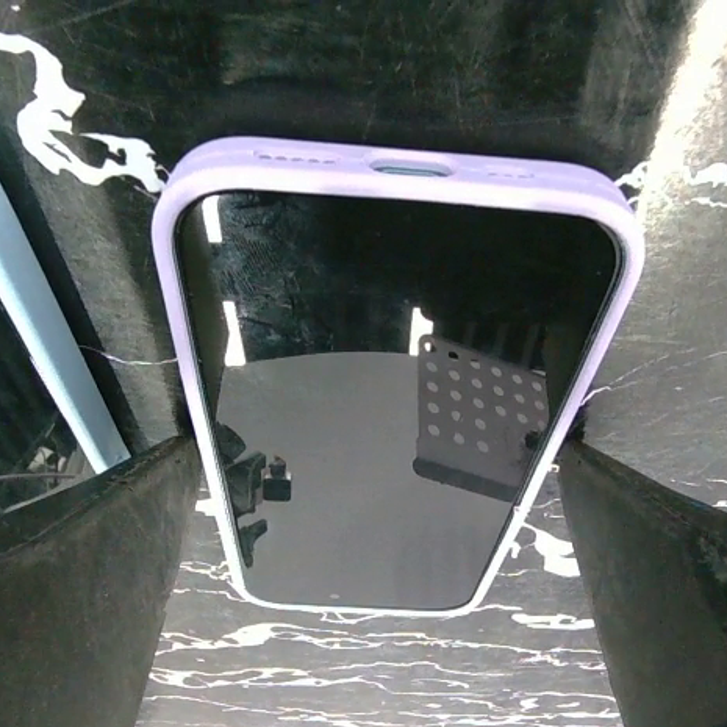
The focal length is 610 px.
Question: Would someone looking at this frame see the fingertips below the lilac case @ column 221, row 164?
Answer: Yes.

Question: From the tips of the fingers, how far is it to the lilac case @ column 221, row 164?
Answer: 8.4 centimetres from the fingertips.

